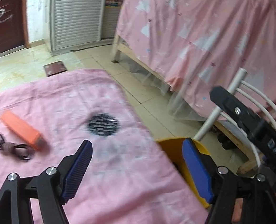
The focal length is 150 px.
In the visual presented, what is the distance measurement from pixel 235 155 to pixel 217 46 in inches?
41.24

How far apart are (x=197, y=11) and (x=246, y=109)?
1194 mm

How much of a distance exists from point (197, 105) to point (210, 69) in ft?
1.01

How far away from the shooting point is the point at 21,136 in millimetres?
161

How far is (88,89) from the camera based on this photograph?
0.28 meters

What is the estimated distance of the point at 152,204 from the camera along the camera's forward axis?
168 mm

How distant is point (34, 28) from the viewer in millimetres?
1578

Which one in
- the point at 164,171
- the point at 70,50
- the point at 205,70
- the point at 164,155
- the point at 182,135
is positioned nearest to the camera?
the point at 164,171

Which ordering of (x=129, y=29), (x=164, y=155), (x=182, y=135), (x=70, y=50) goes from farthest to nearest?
(x=70, y=50), (x=129, y=29), (x=182, y=135), (x=164, y=155)

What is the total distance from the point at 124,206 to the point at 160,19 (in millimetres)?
1374

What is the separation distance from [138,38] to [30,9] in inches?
69.48

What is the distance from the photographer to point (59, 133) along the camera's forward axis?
20.6 cm

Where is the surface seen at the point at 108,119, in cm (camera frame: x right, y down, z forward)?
(-5.1, 1.3, 24.9)

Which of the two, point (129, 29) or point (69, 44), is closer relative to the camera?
point (129, 29)

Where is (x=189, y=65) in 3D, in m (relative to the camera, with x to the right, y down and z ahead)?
(0.409, -0.364, 1.058)

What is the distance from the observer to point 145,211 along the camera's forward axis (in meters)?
0.16

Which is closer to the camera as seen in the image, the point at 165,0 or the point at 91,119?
the point at 91,119

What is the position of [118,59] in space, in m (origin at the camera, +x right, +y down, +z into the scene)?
(-0.252, -0.672, 1.787)

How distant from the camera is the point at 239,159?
1.16m

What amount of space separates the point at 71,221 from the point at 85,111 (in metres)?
0.18

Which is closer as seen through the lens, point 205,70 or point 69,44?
point 205,70

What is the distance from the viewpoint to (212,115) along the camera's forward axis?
501mm

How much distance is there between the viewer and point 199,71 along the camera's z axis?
1039 mm
